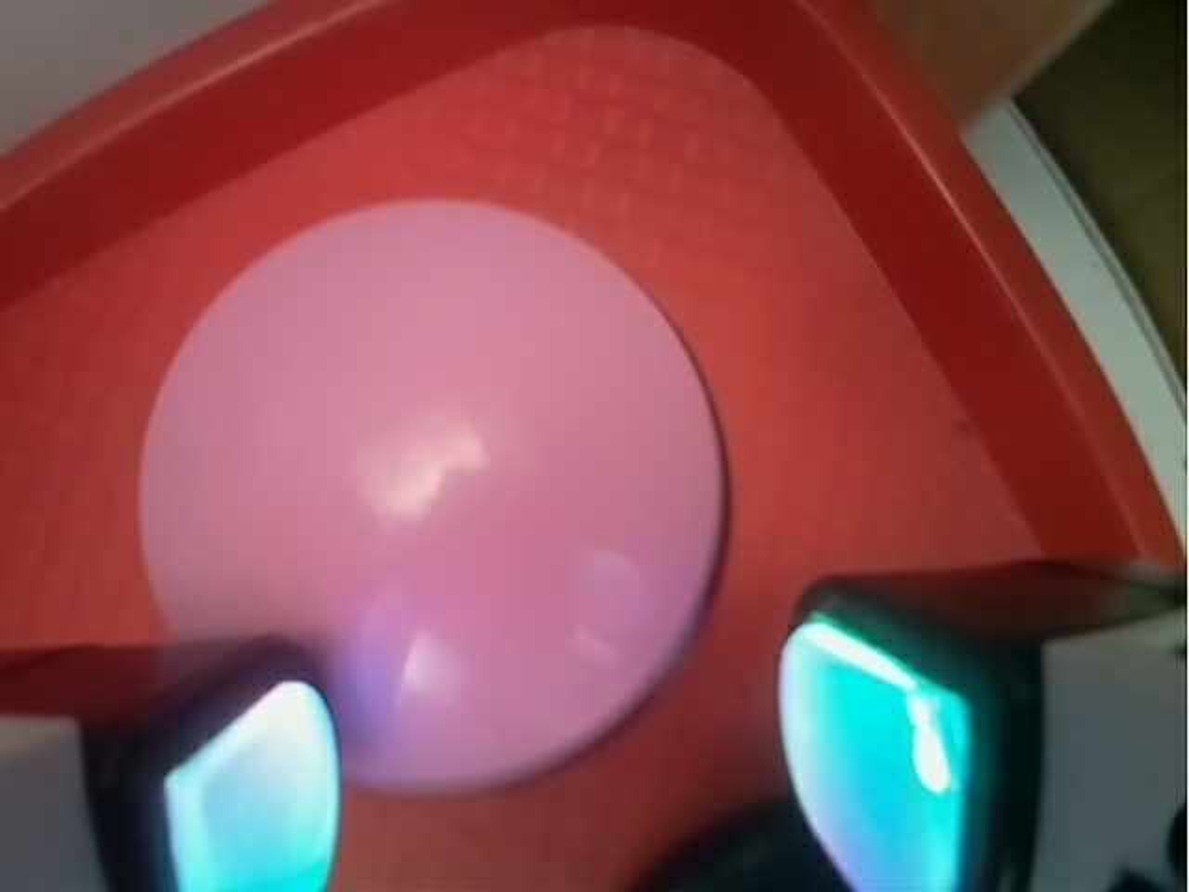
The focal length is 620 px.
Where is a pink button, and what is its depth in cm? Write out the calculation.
Location: (431, 463)
Edge pixels: (216, 302), (665, 669)
Span in pixels = √((665 - 216)² + (669 - 302)²) = 580 px
Real span ≈ 7.1 cm
Depth = focal length × real span / span in pixels = 620 × 7.1 / 580 = 7.6 cm
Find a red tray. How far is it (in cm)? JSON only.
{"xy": [918, 409], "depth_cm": 11.3}
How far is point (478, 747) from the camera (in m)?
0.069
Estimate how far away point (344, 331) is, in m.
0.075
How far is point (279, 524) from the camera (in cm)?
7.1
